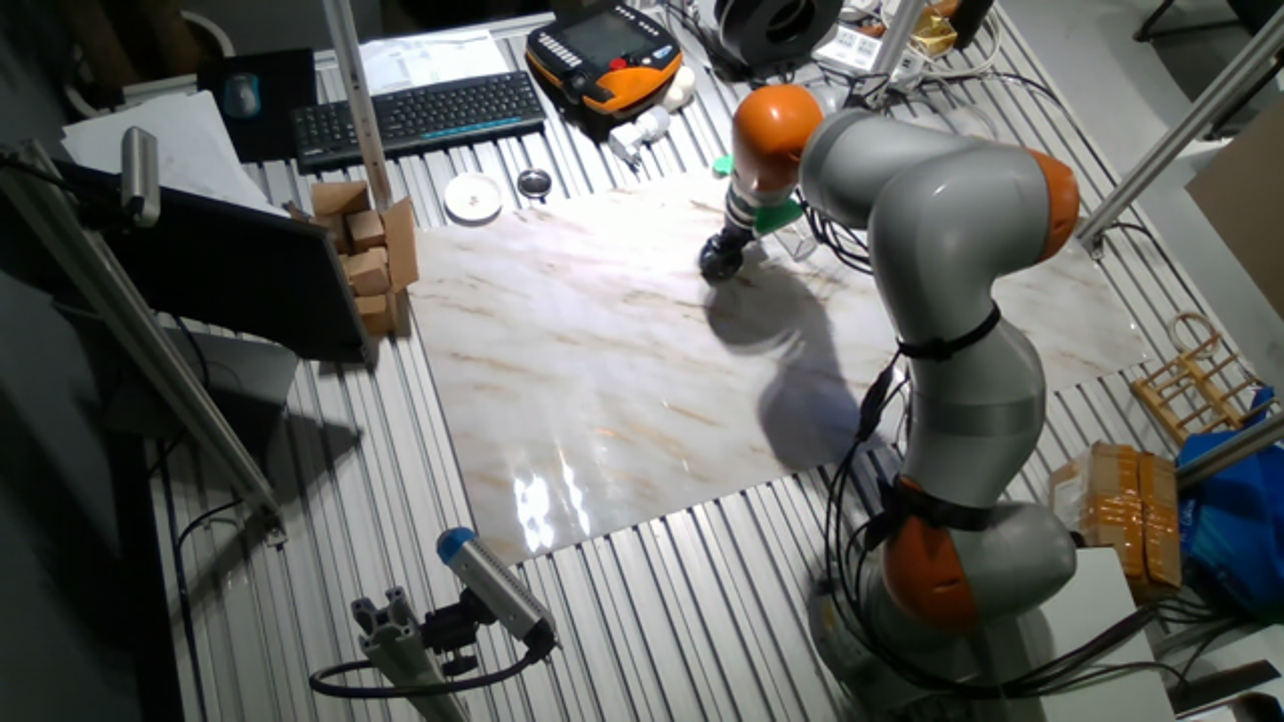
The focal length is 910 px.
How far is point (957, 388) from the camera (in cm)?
91.6
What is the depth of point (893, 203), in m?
0.88
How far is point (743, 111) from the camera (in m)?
1.20
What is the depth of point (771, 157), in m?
1.20
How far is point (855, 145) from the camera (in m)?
1.02
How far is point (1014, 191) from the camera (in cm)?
86.0
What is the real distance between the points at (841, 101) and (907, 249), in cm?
42.8
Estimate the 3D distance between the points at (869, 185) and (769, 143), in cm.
20.9
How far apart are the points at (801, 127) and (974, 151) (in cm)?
31.5
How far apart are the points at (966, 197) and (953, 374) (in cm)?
17.7
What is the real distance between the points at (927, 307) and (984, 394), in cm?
10.9
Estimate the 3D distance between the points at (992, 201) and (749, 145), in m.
0.42
